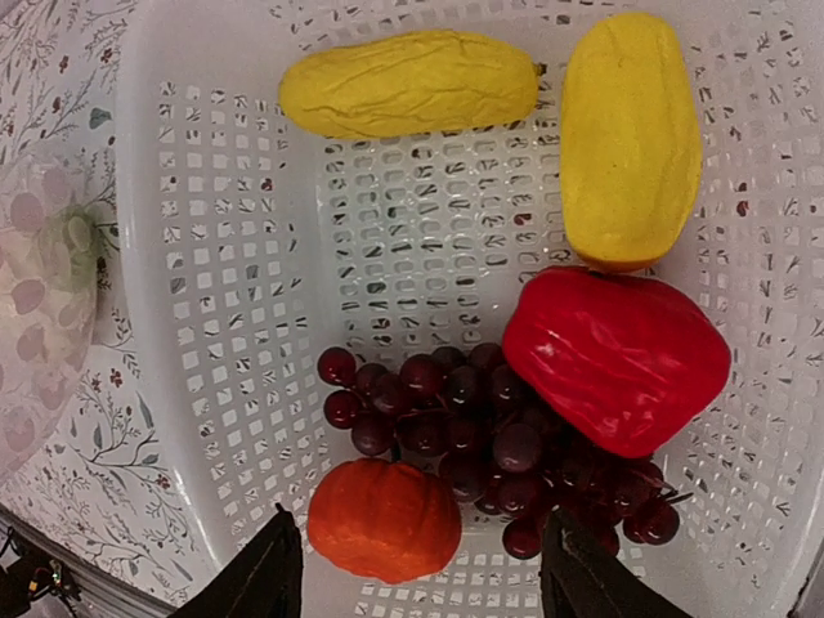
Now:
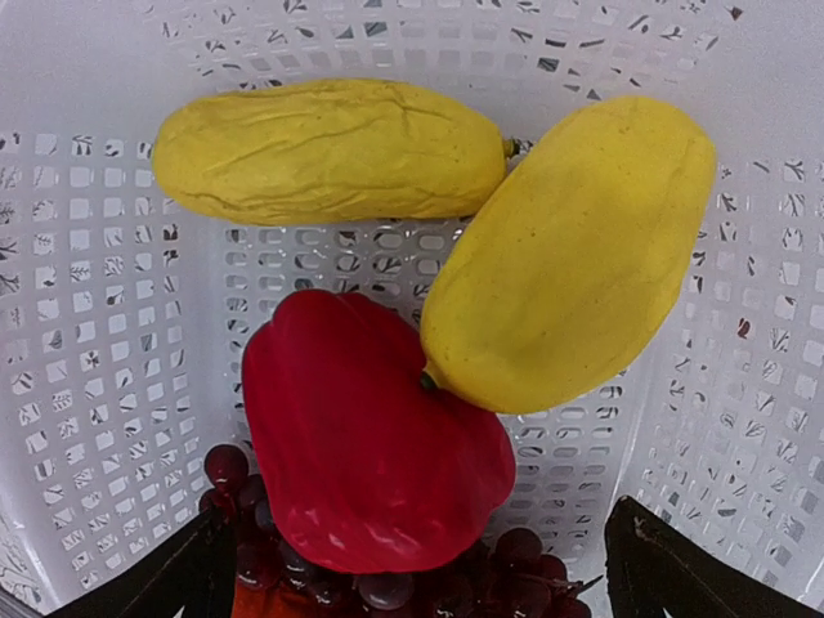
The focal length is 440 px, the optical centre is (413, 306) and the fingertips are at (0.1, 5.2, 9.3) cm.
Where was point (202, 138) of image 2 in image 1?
[321, 70]
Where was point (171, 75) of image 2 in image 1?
[281, 51]
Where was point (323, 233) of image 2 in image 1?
[405, 155]
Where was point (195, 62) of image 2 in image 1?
[297, 37]
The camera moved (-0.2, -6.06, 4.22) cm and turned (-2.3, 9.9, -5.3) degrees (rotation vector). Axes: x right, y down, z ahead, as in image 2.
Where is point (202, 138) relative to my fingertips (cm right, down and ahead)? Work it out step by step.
Match in image 1: (321, 70)
Lens distortion: too large to triangulate
Estimated depth: about 11.8 cm
Right of the camera: about -6.5 cm
Down from the camera: about -5.2 cm
From the fingertips = (right, down, depth) - fingertips = (-6.5, -5.2, 11.8) - (0.1, 5.2, 9.3) = (-6.6, -10.4, 2.5) cm
Would the fingertips close on that exact spot? no
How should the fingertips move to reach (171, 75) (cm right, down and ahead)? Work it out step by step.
Match in image 1: (281, 51)
Lens distortion: too large to triangulate
Estimated depth: about 11.7 cm
Right of the camera: about -8.1 cm
Down from the camera: about -7.7 cm
From the fingertips = (right, down, depth) - fingertips = (-8.1, -7.7, 11.7) - (0.1, 5.2, 9.3) = (-8.2, -12.9, 2.4) cm
Would the fingertips close on that exact spot? no
